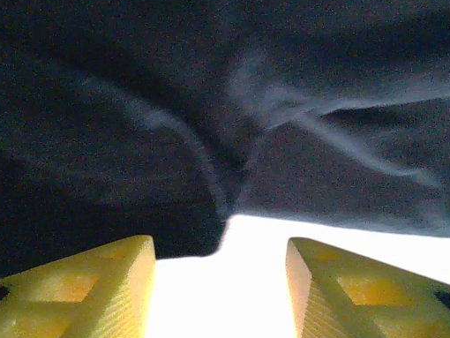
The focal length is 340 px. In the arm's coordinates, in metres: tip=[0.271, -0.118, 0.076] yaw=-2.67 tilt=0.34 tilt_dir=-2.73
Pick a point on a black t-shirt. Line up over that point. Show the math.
Black t-shirt: at (198, 75)
Going straight down, the gripper lands at: (172, 145)
Error right in the picture ≈ 0.012 m
Error up in the picture ≈ 0.030 m
Picture right, in the arm's axes = (cos(yaw), sin(yaw)) = (cos(-2.67), sin(-2.67)) = (-0.891, -0.454)
Picture up, in the arm's axes = (-sin(yaw), cos(yaw)) = (0.454, -0.891)
Move = error right × picture right + error up × picture up = 0.012 × (-0.891, -0.454) + 0.030 × (0.454, -0.891) = (0.003, -0.032) m
Goal = tip + move = (0.271, -0.118) + (0.003, -0.032) = (0.274, -0.150) m
Distance to move = √(0.003² + (-0.032)²) = 0.032 m
Lined up to begin with (within 0.02 m)? 0.032 ≥ 0.02, so no
